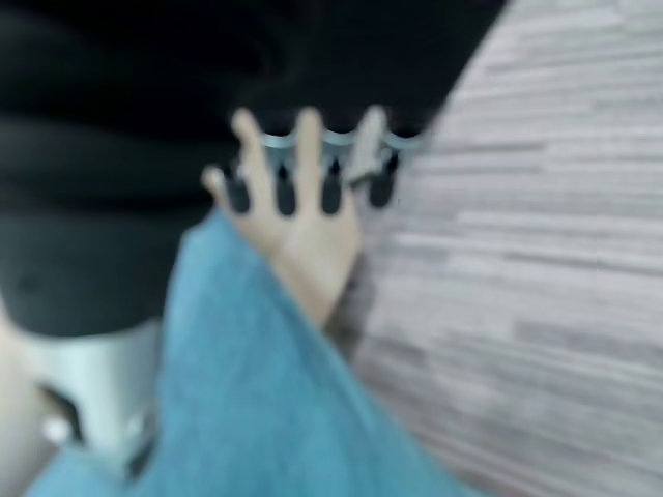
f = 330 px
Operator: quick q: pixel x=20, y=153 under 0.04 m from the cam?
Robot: no
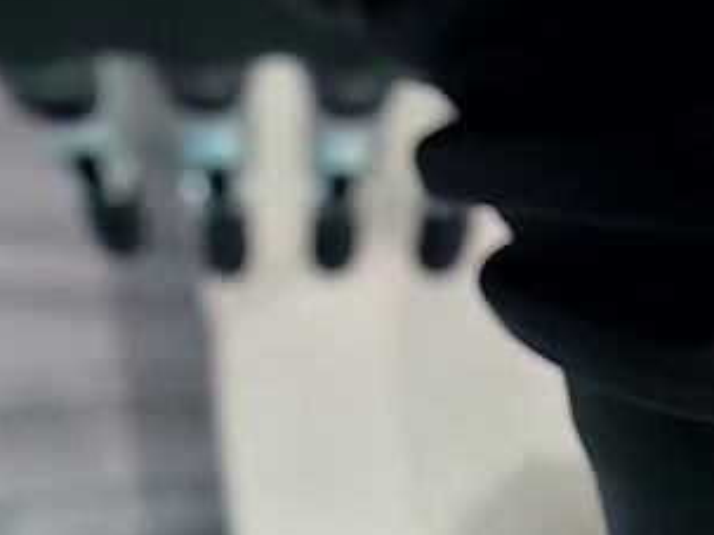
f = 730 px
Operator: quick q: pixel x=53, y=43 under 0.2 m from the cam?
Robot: yes
